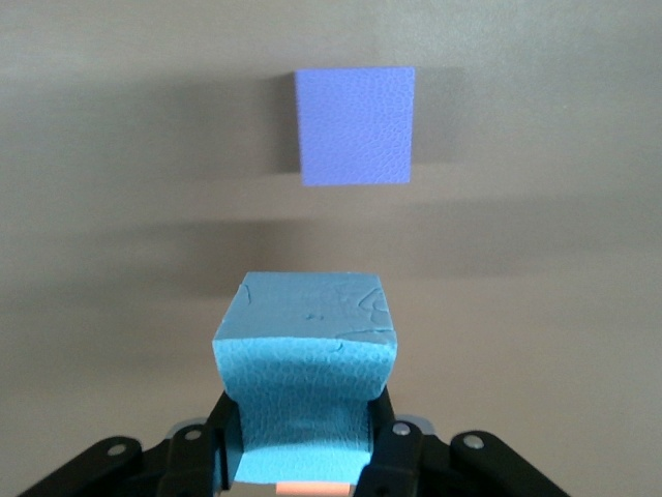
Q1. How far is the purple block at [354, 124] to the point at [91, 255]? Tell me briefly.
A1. Approximately 22.9cm.

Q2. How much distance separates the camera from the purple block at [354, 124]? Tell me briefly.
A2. 20.9cm or so.

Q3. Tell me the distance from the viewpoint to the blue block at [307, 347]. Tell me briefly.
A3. Roughly 12.4cm.

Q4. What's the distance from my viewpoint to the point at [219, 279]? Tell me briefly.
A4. The camera is 31.4cm from the point at [219, 279].

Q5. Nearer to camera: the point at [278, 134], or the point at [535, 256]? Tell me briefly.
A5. The point at [278, 134] is nearer the lens.

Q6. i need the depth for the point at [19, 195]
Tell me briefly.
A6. The camera is 28.3cm from the point at [19, 195].

